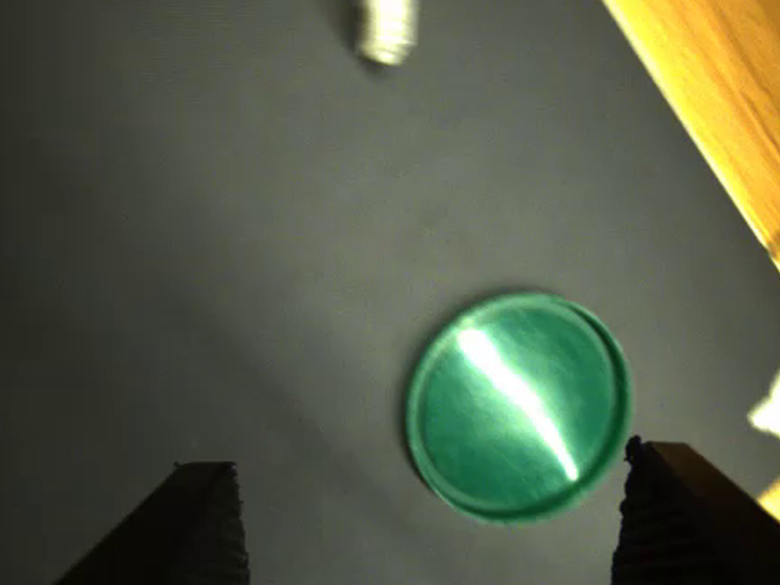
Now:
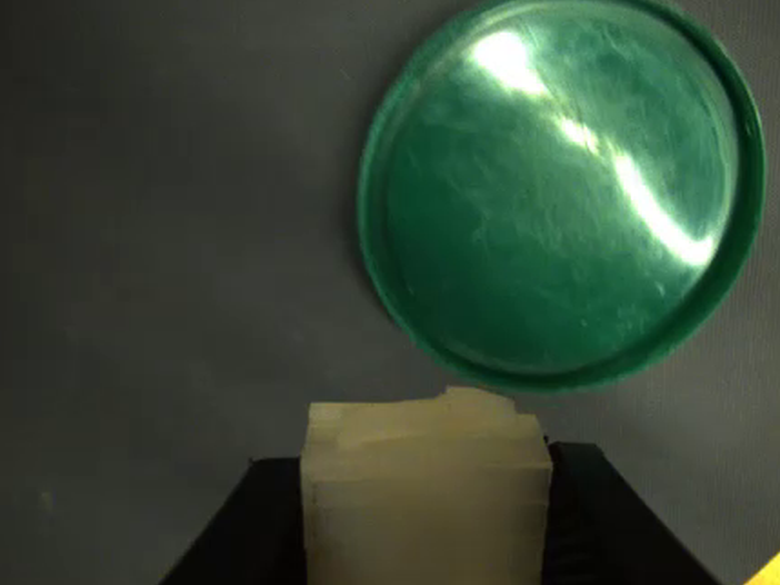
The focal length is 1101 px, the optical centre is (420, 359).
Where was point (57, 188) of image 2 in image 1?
[141, 325]
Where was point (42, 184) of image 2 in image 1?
[130, 322]
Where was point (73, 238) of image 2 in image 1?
[148, 364]
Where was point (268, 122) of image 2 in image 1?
[302, 285]
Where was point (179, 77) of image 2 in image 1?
[242, 250]
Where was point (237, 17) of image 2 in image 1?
[288, 213]
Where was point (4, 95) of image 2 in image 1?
[112, 256]
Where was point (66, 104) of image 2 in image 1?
[158, 265]
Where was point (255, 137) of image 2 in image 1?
[292, 295]
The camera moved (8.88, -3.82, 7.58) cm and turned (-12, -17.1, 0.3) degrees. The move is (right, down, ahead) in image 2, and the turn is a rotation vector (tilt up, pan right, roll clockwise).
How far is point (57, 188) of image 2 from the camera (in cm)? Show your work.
Same point in image 1: (141, 325)
Lens distortion: small
With the camera's turn undone = (141, 325) rotated by (12, 17.1, -0.3) degrees = (473, 93)
Parallax in x = 473 − 57 = 416 px
Pixels from centre = 473 − 420 = 53 px
Depth = (focal length × move right − pixels from centre × move ahead) / parallax = (1101 × 8.88 − 53 × 7.58) / 416 = (9776.88 − 401.74) / 416 = 9375.14 / 416 = 22.5 cm
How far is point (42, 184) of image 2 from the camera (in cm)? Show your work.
Same point in image 1: (130, 322)
Lens distortion: small
With the camera's turn undone = (130, 322) rotated by (12, 17.1, -0.3) degrees = (462, 90)
Parallax in x = 462 − 42 = 420 px
Pixels from centre = 462 − 420 = 42 px
Depth = (focal length × move right − pixels from centre × move ahead) / parallax = (1101 × 8.88 − 42 × 7.58) / 420 = (9776.88 − 318.36) / 420 = 9458.52 / 420 = 22.5 cm
